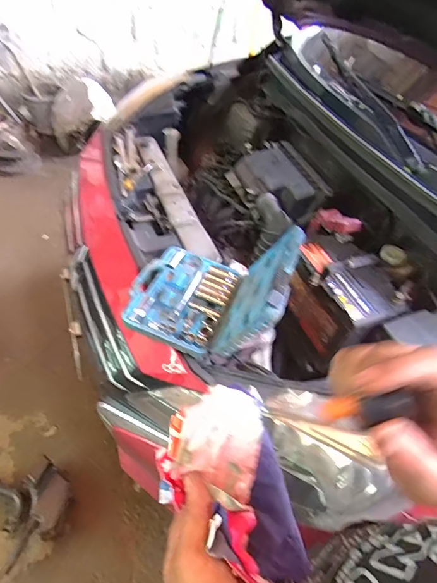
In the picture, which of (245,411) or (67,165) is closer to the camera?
(245,411)

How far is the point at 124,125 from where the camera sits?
47.14 inches

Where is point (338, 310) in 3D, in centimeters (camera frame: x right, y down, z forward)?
(24.8, 3.9, 75.8)

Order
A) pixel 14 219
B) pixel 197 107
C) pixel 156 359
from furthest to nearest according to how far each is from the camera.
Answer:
pixel 14 219, pixel 197 107, pixel 156 359

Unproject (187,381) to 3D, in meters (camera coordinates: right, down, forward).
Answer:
(-0.057, 0.163, 0.661)

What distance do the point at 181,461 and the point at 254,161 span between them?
89.6 cm

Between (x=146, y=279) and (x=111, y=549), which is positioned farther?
(x=111, y=549)

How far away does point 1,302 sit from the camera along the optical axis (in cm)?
165.7

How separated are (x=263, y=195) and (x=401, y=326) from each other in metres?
0.467

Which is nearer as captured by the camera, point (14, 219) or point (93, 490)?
point (93, 490)

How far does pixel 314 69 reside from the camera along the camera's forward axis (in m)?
1.207

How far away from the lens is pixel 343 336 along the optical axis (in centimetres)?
75.5

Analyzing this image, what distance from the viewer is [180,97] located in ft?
4.509

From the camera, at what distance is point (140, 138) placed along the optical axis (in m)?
1.159

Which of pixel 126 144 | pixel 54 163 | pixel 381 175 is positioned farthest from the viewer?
pixel 54 163

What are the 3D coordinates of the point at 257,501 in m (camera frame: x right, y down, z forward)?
(0.033, 0.175, 0.306)

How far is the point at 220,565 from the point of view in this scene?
0.250 meters

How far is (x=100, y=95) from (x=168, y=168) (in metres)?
1.655

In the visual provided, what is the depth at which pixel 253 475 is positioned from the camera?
0.313 m

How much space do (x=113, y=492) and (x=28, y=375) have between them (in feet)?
1.871

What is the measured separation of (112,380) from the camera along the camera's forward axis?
0.767 meters

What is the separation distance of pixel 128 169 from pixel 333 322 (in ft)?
2.312

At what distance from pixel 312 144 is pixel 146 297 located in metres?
0.876
